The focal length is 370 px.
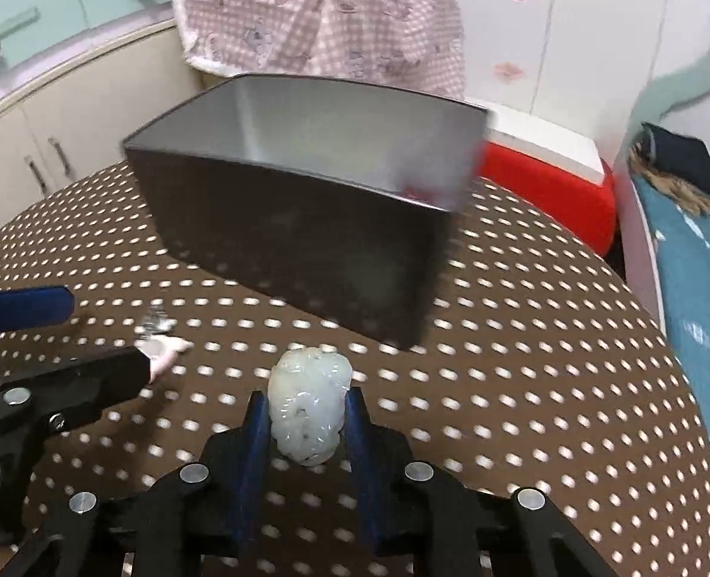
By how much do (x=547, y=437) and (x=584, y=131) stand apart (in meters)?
1.440

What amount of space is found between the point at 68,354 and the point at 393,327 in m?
0.151

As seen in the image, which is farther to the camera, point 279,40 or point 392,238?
point 279,40

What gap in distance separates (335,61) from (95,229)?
61.1cm

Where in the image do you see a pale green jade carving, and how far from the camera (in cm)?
[307,414], 11.3 cm

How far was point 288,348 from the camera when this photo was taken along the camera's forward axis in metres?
0.145

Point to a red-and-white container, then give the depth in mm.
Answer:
[549, 187], 1014 mm

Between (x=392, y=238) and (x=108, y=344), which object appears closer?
(x=392, y=238)

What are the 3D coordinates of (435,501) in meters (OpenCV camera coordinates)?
(0.018, 0.043, 0.066)

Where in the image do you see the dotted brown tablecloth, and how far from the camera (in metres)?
[519,396], 0.133 metres

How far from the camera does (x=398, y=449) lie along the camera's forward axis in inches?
3.47

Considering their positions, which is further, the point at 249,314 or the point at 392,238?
the point at 249,314

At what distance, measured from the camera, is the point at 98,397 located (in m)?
0.082

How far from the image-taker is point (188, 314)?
15.4 centimetres

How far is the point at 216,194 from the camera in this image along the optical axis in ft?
0.414

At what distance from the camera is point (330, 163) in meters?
0.211

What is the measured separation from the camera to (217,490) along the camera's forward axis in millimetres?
69

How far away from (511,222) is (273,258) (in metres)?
0.142

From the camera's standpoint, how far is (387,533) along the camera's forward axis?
0.062 metres

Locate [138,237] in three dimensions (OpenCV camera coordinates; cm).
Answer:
(-12.7, -3.3, 19.1)
